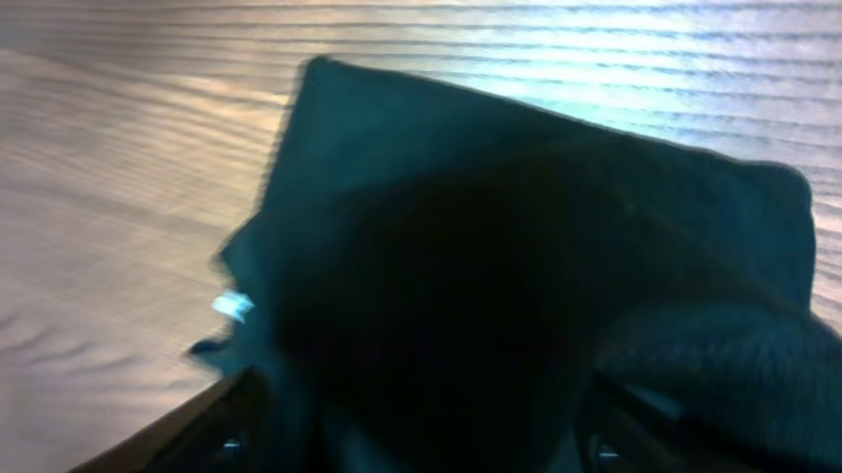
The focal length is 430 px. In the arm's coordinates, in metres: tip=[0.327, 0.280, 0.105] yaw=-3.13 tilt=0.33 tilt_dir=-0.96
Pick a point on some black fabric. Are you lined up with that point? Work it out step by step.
Black fabric: at (490, 247)
Spot straight below the gripper: (460, 280)
Offset right in the picture ~ 0.013 m
Offset up in the picture ~ 0.016 m
Picture right, in the arm's axes = (cos(yaw), sin(yaw)) = (cos(-3.13), sin(-3.13)) = (-1.000, -0.012)
Picture up, in the arm's axes = (-sin(yaw), cos(yaw)) = (0.012, -1.000)
Move = offset right * picture right + offset up * picture up = 0.013 * (-1.000, -0.012) + 0.016 * (0.012, -1.000) = (-0.013, -0.016) m
Target = tip + move = (0.327, 0.280) + (-0.013, -0.016) = (0.314, 0.264) m
Length of the move = sqrt((-0.013)**2 + (-0.016)**2) = 0.021 m
Lined up (within 0.02 m)? 0.021 >= 0.02, so no
